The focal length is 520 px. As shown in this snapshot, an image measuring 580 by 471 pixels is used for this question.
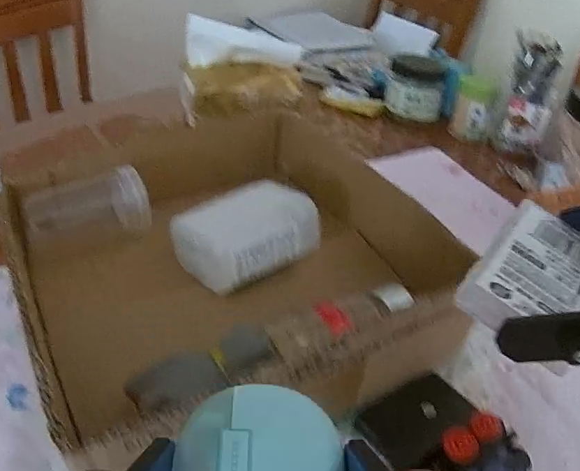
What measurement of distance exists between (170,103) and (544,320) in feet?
1.859

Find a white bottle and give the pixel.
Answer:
(246, 238)

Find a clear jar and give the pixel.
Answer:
(88,203)

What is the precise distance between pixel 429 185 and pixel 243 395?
41.7 centimetres

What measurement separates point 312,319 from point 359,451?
0.149m

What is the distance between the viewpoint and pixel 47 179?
1.184 ft

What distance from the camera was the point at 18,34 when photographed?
1.014 metres

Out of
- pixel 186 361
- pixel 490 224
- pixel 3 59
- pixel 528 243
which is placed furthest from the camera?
pixel 3 59

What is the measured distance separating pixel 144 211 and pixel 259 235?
0.310ft

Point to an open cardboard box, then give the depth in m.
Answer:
[406,206], 0.350 m

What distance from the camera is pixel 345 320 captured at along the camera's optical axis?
0.898 ft

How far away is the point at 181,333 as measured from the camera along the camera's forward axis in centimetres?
31.2

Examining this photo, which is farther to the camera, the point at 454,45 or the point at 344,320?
the point at 454,45

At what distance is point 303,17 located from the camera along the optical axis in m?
1.429

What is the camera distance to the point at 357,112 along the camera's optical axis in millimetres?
656

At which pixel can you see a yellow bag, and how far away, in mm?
(238, 81), 571 mm

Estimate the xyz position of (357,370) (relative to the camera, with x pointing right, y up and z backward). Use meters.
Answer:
(0.035, -0.069, -0.261)

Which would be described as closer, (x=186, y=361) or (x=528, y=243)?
(x=528, y=243)

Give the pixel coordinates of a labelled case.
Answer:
(534,267)

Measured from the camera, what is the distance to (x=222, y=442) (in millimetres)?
129

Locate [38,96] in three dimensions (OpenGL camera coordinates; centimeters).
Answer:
(-59.3, 35.8, -112.7)

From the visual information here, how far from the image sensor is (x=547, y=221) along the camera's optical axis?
23.5 cm
